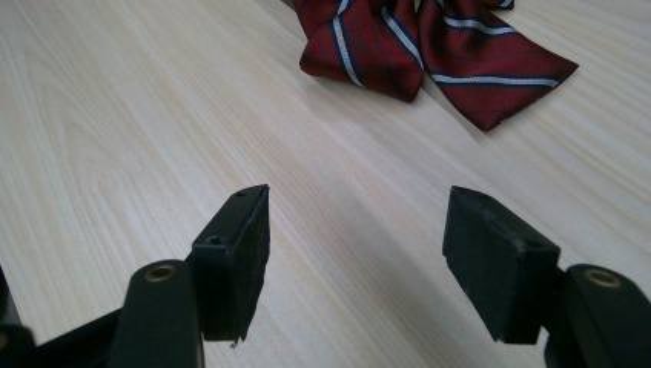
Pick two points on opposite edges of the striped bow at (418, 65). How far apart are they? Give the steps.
True size ≈ 14.2 cm
Edges: (301, 65), (576, 65)
Size in pixels = 576 - 301 = 275 px
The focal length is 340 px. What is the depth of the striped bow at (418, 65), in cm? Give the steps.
Depth = focal length · true size / size in pixels = 340 · 14.2 / 275 = 17.6 cm
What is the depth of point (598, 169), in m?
0.16
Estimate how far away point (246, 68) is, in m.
0.21
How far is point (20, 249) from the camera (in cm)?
18.9
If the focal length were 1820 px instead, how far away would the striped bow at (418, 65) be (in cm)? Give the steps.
Depth = focal length · true size / size in pixels = 1820 · 14.2 / 275 = 94.0 cm
